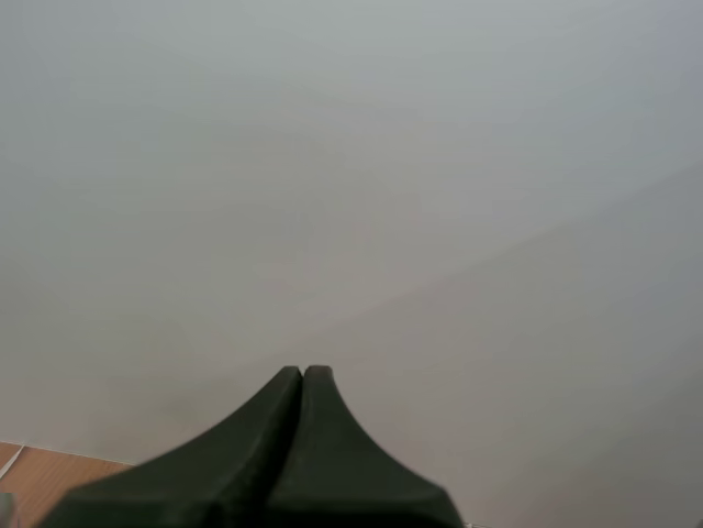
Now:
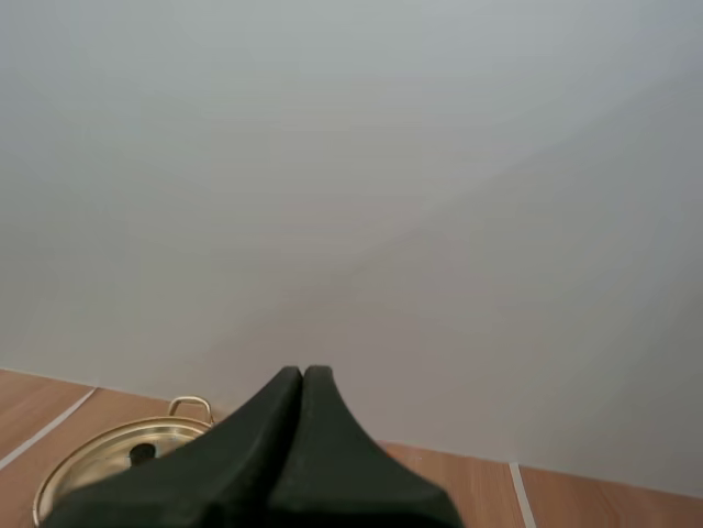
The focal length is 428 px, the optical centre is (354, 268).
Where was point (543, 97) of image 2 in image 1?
[522, 183]
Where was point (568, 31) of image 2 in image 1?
[562, 101]
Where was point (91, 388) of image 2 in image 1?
[19, 447]
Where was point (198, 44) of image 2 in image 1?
[53, 94]
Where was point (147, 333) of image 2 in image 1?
[69, 401]
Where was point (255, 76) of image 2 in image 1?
[139, 140]
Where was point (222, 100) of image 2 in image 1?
[101, 168]
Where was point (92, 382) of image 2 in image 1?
[20, 440]
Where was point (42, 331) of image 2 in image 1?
out of view
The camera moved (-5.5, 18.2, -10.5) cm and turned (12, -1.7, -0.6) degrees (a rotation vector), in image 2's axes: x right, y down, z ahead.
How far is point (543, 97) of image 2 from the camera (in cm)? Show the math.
In image 1: (522, 183)
Lens distortion: small
Corrected for the turn = (522, 183) rotated by (-12, 1.7, 0.6) degrees = (534, 275)
Shift in y = 275 - 97 = 178 px
Pixels from centre = 275 - 268 = 7 px
Depth = (focal length * move down - pixels from centre * move ahead) / shift = (428 * 18.2 - 7 * (-10.5)) / 178 = (7789.6 - (-73.5)) / 178 = 7863.1 / 178 = 44.2 cm
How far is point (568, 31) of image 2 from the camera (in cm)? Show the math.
In image 1: (562, 101)
Lens distortion: small
Corrected for the turn = (562, 101) rotated by (-12, 1.7, 0.6) degrees = (567, 198)
Shift in y = 198 - 31 = 167 px
Pixels from centre = 198 - 268 = -70 px
Depth = (focal length * move down - pixels from centre * move ahead) / shift = (428 * 18.2 - (-70) * (-10.5)) / 167 = (7789.6 - 735) / 167 = 7054.6 / 167 = 42.2 cm
